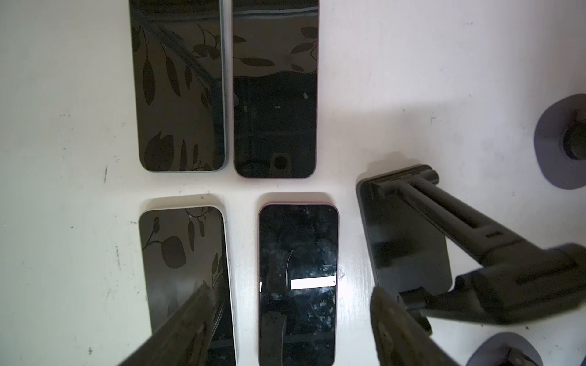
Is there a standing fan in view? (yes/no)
No.
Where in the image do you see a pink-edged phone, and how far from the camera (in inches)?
297,279, 7.3 inches
